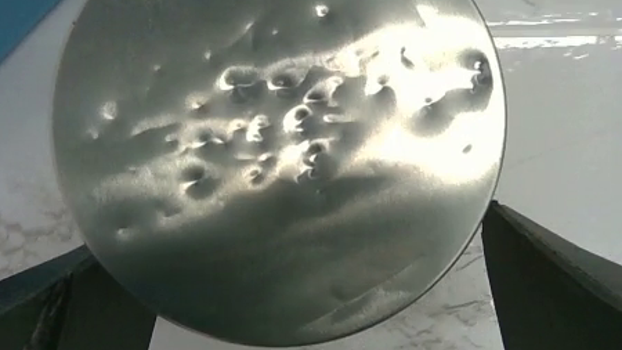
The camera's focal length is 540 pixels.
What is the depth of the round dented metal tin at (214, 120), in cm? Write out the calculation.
Physical size ≈ 7.2 cm
Edge pixels: (53, 120), (505, 120)
Apparent size = 505 - 53 = 452 px
Distance = focal length · physical size / apparent size = 540 · 7.2 / 452 = 8.6 cm
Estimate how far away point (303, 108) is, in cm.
8.6
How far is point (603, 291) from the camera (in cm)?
8.8
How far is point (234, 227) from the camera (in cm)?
8.6
